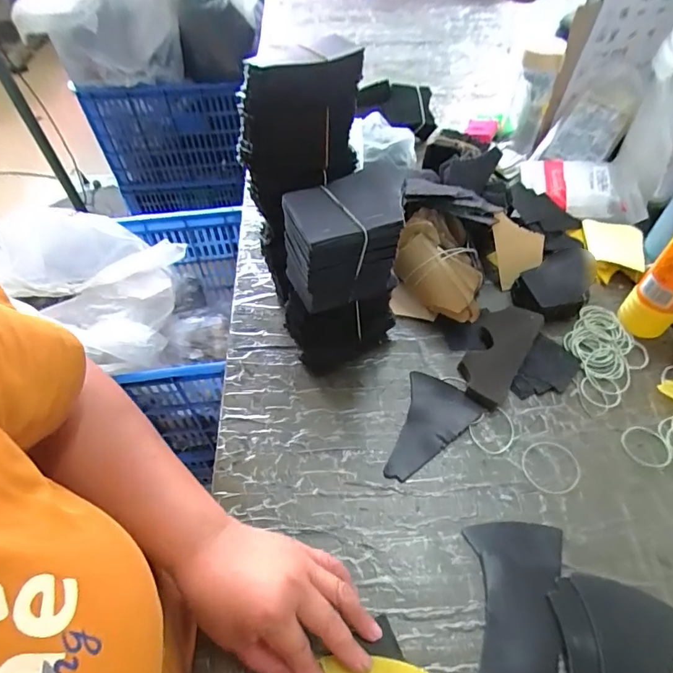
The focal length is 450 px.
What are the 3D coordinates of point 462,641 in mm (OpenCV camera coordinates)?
(99, 239, 331)

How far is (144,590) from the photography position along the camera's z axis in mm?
252

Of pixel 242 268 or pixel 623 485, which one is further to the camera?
pixel 242 268

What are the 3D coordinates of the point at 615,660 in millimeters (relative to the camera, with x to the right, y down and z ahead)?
(211, 246, 315)

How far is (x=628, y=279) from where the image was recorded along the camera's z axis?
0.572 metres

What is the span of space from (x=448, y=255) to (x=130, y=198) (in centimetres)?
137.4

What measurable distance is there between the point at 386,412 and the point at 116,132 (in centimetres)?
128.3

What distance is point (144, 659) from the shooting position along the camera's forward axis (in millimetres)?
231

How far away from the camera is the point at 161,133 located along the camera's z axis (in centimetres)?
135.7

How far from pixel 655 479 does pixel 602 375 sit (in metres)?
0.117

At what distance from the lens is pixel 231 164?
143.8 centimetres

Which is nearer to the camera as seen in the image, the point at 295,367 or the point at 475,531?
the point at 475,531

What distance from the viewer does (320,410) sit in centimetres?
46.0

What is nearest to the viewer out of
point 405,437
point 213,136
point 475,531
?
point 475,531

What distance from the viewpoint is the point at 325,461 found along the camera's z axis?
428 millimetres

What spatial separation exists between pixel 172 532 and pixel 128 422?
0.096m

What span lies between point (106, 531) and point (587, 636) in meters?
0.356

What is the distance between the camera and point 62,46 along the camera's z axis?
119.7cm

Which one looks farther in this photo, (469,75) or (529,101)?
(469,75)

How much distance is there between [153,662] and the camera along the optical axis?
0.778 feet

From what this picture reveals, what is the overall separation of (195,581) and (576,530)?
0.321 meters

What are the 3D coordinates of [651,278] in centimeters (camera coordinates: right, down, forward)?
(33.3, -5.9, 46.9)

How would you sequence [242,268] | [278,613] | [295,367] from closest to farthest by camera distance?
[278,613]
[295,367]
[242,268]
